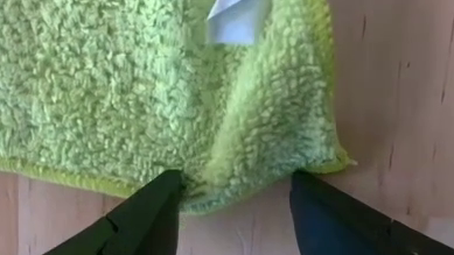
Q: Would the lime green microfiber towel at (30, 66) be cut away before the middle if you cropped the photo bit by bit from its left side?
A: yes
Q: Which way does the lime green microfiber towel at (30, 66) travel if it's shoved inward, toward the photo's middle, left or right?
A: right
